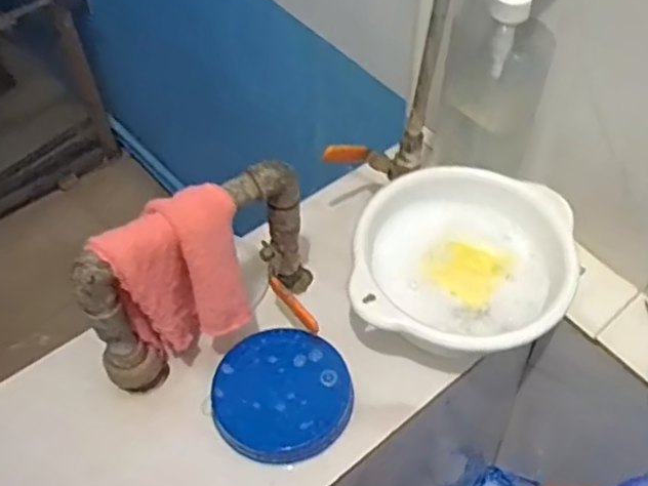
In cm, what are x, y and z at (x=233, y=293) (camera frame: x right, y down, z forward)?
(-7.3, 4.4, 54.6)

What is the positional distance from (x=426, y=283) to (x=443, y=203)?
0.10 meters

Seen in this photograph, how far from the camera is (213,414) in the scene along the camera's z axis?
55.4cm

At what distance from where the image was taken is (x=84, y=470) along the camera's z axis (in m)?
0.55

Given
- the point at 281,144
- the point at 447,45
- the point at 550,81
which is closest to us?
the point at 550,81

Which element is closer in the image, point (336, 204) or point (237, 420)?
point (237, 420)

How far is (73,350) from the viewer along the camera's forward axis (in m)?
0.60

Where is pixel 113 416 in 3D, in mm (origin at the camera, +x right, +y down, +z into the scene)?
(-183, 155, 577)

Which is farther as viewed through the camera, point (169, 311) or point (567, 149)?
point (567, 149)

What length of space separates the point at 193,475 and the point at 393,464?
207 mm

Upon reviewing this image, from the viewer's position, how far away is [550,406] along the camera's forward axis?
89.2cm

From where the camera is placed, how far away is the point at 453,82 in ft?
2.22

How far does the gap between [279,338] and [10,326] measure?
1453 millimetres

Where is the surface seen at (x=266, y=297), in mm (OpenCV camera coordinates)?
(-55, 56, 642)

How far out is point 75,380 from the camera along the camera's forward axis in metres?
0.59

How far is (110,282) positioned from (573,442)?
696mm

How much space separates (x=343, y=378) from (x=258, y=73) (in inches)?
40.61

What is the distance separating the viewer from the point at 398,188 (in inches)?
25.27

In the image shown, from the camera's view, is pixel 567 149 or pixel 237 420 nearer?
pixel 237 420

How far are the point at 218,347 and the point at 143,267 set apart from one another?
15.7 cm

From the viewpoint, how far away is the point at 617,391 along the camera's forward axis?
2.806 ft

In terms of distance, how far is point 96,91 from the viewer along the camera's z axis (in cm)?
176.0

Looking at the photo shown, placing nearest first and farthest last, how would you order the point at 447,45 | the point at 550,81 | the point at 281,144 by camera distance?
the point at 550,81 < the point at 447,45 < the point at 281,144
